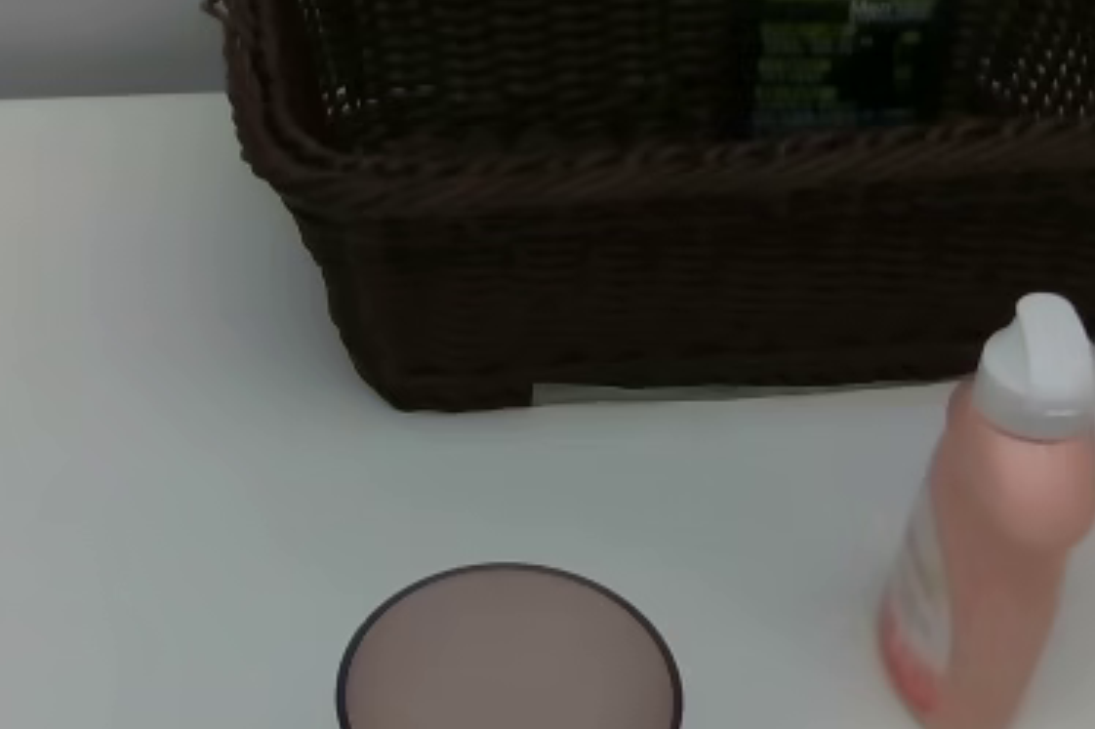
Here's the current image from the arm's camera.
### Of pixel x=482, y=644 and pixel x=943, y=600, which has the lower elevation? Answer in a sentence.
It's pixel x=943, y=600.

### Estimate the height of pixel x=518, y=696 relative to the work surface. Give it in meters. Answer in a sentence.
It's 0.063 metres up.

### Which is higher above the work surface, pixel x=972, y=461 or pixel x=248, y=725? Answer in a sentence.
Pixel x=972, y=461 is higher.

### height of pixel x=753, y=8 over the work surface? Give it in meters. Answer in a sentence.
It's 0.106 metres up.

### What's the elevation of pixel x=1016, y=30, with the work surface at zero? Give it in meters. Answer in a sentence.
Its height is 0.037 metres.

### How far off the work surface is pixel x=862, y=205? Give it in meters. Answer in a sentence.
Its height is 0.082 metres.

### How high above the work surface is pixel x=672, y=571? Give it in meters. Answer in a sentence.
It's 0.000 metres up.

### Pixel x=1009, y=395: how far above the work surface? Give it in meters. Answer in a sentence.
Its height is 0.105 metres.

